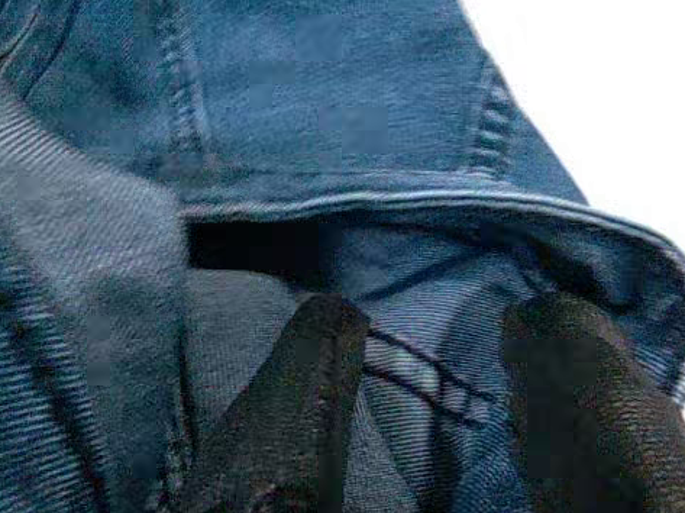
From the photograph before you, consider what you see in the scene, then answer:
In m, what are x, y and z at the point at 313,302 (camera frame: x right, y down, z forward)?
(-0.005, 0.007, 0.095)

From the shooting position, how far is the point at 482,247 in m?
0.130

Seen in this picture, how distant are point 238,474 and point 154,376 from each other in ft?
0.102

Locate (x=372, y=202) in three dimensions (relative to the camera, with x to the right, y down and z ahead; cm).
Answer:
(0.6, -1.1, 11.3)

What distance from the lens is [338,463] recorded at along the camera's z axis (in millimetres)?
67

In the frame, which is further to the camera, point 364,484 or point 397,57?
point 397,57

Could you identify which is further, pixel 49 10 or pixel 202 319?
pixel 49 10

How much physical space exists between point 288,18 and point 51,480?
5.12 inches

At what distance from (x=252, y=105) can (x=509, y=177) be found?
0.069 meters

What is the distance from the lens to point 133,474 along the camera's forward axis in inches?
3.16

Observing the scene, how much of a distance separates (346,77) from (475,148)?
1.55 inches

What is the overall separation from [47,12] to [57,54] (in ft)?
0.040

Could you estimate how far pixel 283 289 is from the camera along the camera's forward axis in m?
0.123

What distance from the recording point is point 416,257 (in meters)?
0.133

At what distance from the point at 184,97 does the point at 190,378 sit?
0.297 feet

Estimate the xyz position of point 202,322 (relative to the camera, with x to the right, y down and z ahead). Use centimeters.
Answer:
(-2.4, 1.2, 10.5)

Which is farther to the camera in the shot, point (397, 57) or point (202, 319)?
point (397, 57)

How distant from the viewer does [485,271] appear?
0.421 ft

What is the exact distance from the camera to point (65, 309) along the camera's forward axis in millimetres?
76

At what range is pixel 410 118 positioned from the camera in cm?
15.0

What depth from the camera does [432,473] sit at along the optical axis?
0.109 meters
